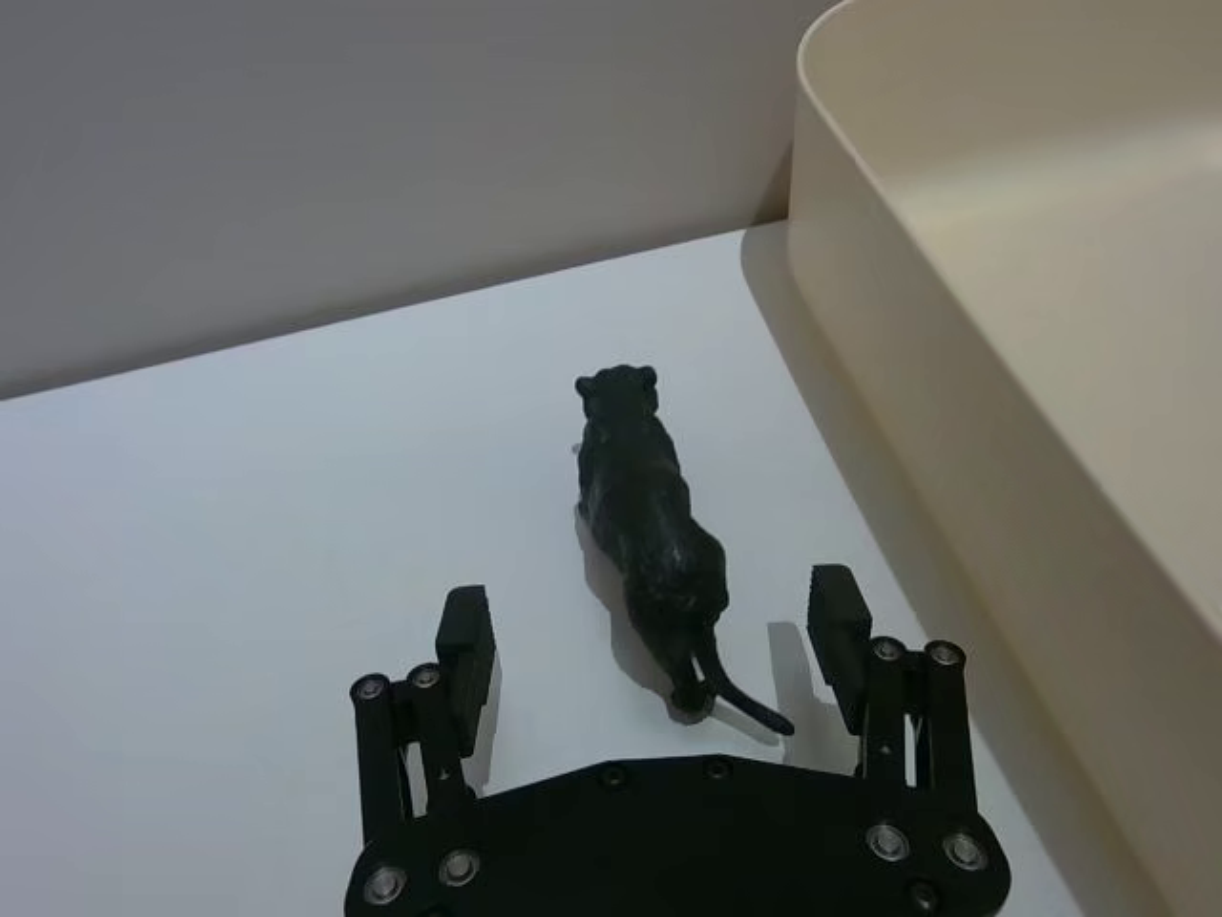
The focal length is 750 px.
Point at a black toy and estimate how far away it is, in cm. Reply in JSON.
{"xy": [640, 505], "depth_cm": 17.3}
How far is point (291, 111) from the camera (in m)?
0.20
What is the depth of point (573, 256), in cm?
26.6
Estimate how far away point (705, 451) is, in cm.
22.7
